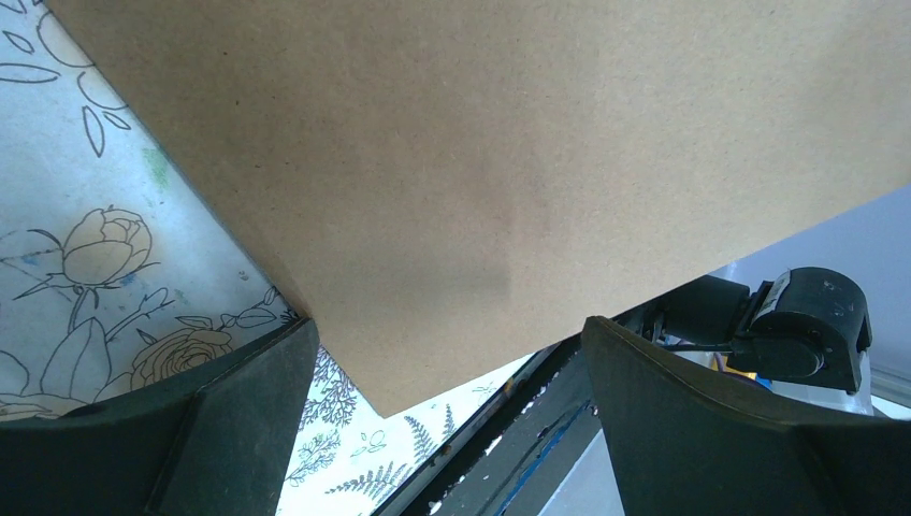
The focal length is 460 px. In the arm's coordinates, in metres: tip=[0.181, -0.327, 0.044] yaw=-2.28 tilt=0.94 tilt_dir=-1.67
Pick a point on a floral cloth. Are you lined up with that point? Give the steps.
Floral cloth: at (138, 296)
Where the gripper would land if it went straight down: (405, 300)
Offset right in the image: about -0.073 m
Offset up in the image: about 0.024 m
Image right, in the arm's axes = (cos(yaw), sin(yaw)) = (cos(-2.28), sin(-2.28)) = (-0.651, -0.759)
Image up, in the arm's axes = (-sin(yaw), cos(yaw)) = (0.759, -0.651)
Move = offset right * image right + offset up * image up = -0.073 * (-0.651, -0.759) + 0.024 * (0.759, -0.651) = (0.066, 0.040) m
Goal = tip + move = (0.181, -0.327) + (0.066, 0.040) = (0.247, -0.287) m
Length of the move = sqrt(0.066^2 + 0.040^2) = 0.077 m
Lined up (within 0.02 m)? 0.077 >= 0.02, so no
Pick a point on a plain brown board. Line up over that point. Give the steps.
Plain brown board: at (482, 166)
Where the gripper would land if it went straight down: (405, 300)
Offset right in the image: about 0.020 m
Offset up in the image: about 0.046 m
Image right, in the arm's axes = (cos(yaw), sin(yaw)) = (cos(-2.28), sin(-2.28)) = (-0.651, -0.759)
Image up, in the arm's axes = (-sin(yaw), cos(yaw)) = (0.759, -0.651)
Move = offset right * image right + offset up * image up = 0.020 * (-0.651, -0.759) + 0.046 * (0.759, -0.651) = (0.022, -0.045) m
Goal = tip + move = (0.181, -0.327) + (0.022, -0.045) = (0.203, -0.372) m
Length of the move = sqrt(0.022^2 + (-0.045)^2) = 0.050 m
Lined up before the move (within 0.02 m)? 0.050 >= 0.02, so no
